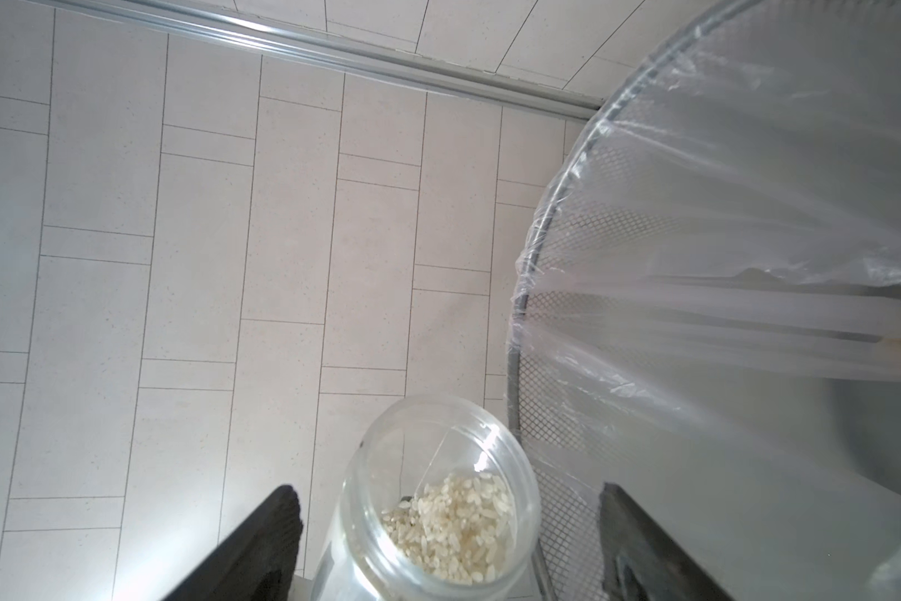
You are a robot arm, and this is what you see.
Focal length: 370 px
to point at the plastic liner at 756,259 how must the gripper move in left right and up down
In the plane normal to the approach direction, the tool must move to align with the plastic liner at 756,259 by 0.176 metres to the right and 0.007 metres up.
What is the depth value of the plastic liner at 756,259?
In this image, the depth of the plastic liner at 756,259 is roughly 0.210 metres.
